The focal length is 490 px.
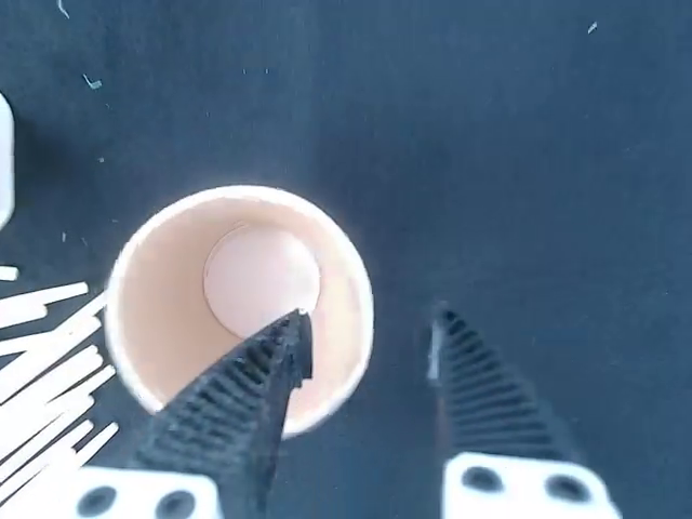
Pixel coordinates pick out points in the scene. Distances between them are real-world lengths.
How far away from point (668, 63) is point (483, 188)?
0.121 metres

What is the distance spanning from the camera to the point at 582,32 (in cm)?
25.3

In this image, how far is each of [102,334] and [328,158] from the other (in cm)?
14.2

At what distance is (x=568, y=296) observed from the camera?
0.886 feet

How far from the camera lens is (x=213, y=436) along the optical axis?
0.088 meters

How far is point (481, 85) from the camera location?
251mm

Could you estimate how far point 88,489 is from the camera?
0.074m

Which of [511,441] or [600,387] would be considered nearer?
[511,441]

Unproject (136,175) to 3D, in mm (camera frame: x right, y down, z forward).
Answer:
(-107, -41, 237)

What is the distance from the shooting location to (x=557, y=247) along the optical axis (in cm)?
26.6

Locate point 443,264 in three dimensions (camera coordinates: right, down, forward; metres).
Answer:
(0.045, 0.002, 0.260)

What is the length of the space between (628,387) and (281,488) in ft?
0.664

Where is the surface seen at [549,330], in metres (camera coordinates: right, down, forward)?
(0.106, 0.039, 0.271)

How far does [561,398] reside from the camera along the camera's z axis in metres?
0.276

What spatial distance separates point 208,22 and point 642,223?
0.249 m

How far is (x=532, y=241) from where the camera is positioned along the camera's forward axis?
264 millimetres

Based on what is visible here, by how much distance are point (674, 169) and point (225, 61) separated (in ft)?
0.801

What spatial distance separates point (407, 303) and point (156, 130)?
15.2cm

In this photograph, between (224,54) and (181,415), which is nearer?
(181,415)

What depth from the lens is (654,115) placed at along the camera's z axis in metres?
0.264

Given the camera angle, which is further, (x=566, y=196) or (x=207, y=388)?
(x=566, y=196)
